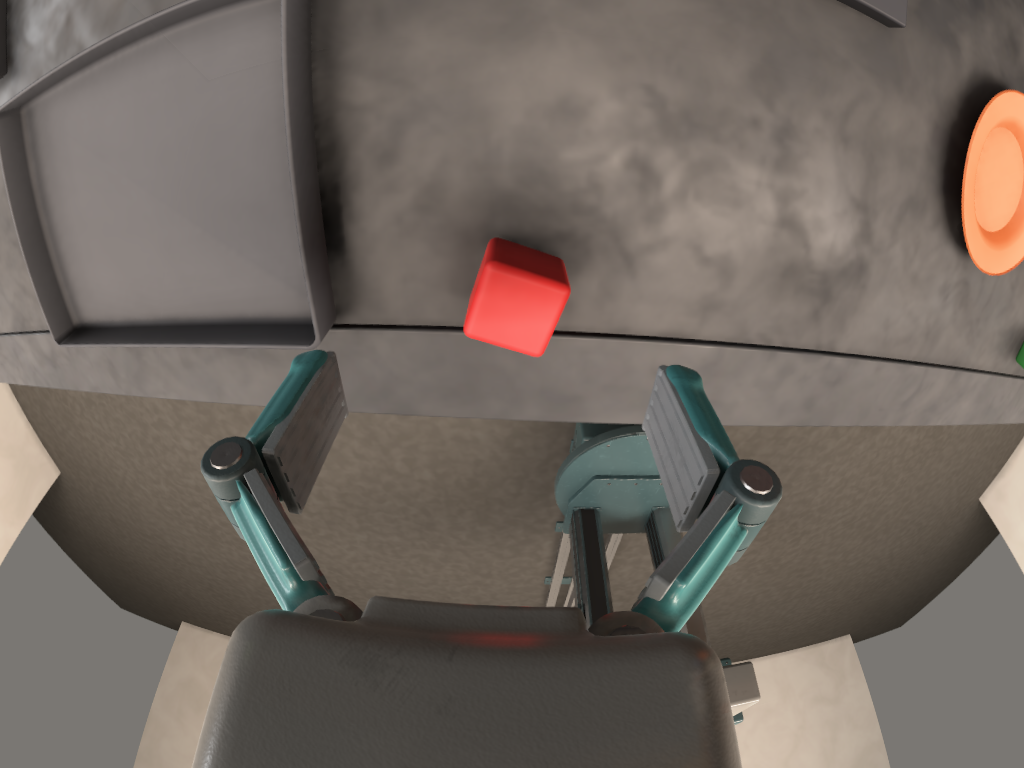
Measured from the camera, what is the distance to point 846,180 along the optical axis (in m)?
0.174

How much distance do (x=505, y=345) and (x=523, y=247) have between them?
0.047 metres

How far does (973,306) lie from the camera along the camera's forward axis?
0.207 metres

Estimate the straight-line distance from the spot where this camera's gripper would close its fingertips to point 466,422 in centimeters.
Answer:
127.6

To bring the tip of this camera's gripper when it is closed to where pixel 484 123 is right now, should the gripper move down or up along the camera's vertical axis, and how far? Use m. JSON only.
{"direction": "up", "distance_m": 0.115}

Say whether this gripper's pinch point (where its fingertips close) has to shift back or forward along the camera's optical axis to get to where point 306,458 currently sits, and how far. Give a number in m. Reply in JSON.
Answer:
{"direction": "back", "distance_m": 0.027}

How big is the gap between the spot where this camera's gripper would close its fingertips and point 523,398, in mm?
120

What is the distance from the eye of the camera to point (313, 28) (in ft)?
0.465

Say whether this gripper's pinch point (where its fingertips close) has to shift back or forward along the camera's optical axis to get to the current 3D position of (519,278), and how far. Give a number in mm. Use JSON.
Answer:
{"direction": "forward", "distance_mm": 41}

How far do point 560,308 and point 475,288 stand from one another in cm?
3.8

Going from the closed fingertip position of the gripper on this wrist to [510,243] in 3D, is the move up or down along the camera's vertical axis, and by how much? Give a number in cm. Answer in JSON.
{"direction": "up", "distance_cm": 6.6}

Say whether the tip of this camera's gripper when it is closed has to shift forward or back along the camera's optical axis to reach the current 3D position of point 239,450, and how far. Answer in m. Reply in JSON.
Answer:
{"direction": "back", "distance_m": 0.046}

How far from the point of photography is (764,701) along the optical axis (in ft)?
8.835

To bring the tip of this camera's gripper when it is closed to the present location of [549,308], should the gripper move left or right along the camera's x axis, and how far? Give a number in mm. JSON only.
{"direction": "right", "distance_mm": 21}

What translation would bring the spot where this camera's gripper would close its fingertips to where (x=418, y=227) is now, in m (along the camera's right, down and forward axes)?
(-0.039, -0.076, 0.066)

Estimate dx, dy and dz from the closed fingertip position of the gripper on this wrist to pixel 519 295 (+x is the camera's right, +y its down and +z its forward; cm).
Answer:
(0.8, -3.8, 4.6)

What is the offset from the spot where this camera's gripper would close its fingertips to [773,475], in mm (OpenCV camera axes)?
(66, 20, -45)

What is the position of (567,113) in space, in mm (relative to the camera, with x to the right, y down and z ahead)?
(24, -117, 170)

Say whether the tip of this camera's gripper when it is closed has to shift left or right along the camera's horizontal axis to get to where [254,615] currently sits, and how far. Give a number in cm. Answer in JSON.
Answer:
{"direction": "left", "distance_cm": 3.1}

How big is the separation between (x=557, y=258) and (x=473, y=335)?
55 millimetres
